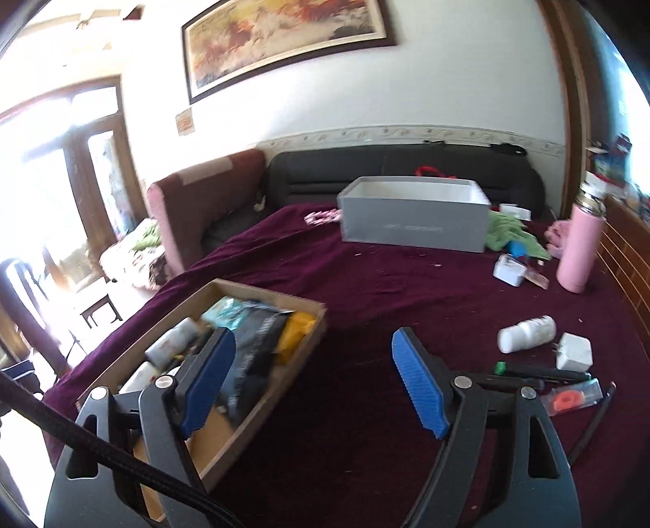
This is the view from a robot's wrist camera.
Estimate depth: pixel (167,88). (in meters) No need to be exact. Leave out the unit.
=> 1.78
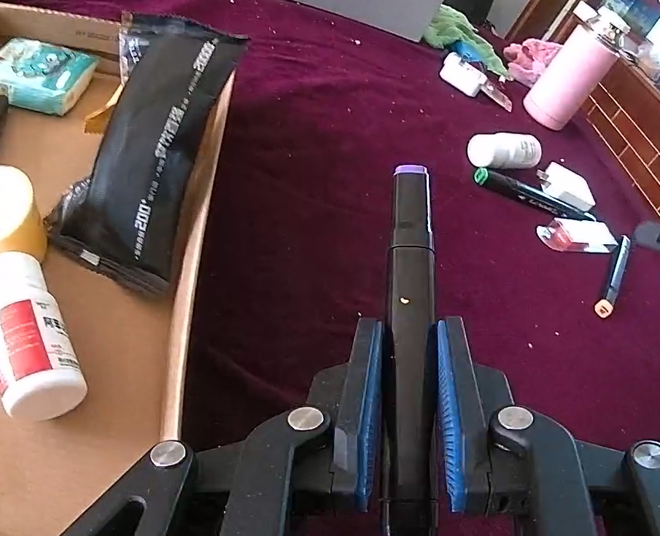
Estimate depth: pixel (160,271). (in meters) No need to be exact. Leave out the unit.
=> 0.19
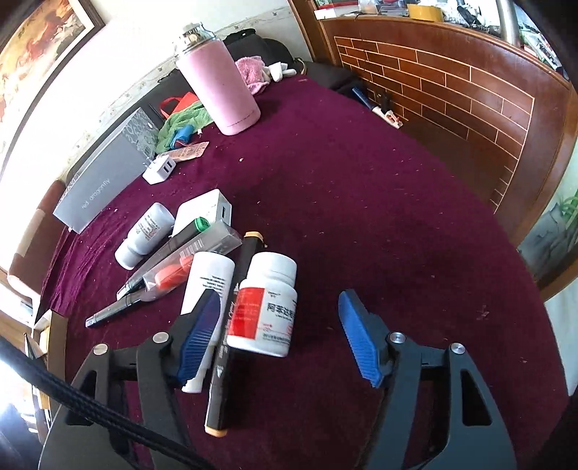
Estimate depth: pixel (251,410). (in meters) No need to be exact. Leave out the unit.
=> 0.11
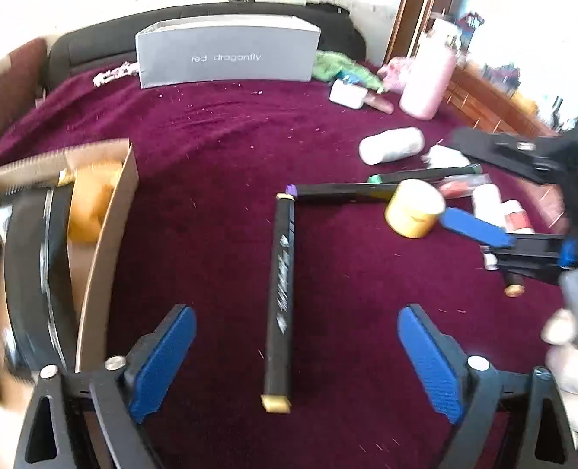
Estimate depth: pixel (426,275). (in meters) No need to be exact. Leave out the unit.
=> 0.18
